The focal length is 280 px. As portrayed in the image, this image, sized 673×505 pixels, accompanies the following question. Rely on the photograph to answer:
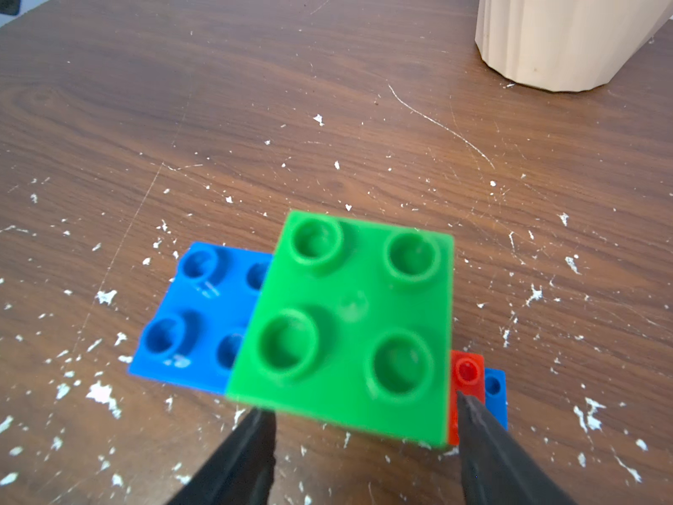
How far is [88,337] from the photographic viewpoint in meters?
0.20

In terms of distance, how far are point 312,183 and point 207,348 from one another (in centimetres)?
19.0

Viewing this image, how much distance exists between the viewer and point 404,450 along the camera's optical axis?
0.15m

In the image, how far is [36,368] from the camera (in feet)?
0.63

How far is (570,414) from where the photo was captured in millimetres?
144

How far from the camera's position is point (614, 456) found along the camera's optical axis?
0.13 metres

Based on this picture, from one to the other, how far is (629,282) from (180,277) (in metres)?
0.25

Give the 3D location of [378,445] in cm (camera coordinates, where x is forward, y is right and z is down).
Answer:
(14.8, 2.3, 9.6)

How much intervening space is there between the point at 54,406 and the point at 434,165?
29.9 centimetres

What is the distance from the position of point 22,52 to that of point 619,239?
0.68m

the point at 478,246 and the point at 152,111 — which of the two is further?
the point at 152,111

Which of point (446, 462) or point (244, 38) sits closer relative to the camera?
point (446, 462)

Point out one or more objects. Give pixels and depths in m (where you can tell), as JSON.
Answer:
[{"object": "green top brick", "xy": [346, 323]}, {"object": "red brick", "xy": [466, 376], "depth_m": 0.108}, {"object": "blue head brick", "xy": [198, 314], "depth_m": 0.069}]

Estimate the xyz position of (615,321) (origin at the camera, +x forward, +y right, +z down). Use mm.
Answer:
(163, 173, 40)

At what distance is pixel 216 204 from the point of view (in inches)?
9.45

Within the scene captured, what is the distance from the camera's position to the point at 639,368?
0.489 feet

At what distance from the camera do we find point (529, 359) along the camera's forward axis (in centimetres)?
15.9
